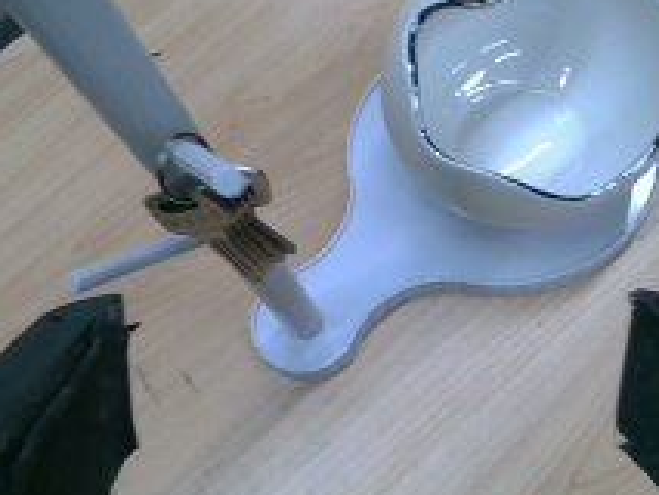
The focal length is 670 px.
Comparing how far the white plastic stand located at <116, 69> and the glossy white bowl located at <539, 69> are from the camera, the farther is the glossy white bowl.
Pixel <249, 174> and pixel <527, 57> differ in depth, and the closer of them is pixel <249, 174>.
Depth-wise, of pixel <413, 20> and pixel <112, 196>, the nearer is pixel <413, 20>.
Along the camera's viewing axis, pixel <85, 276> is 21.3 centimetres out.
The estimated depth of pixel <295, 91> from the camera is 43.0 centimetres.
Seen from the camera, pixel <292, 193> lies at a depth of 40.1 centimetres.
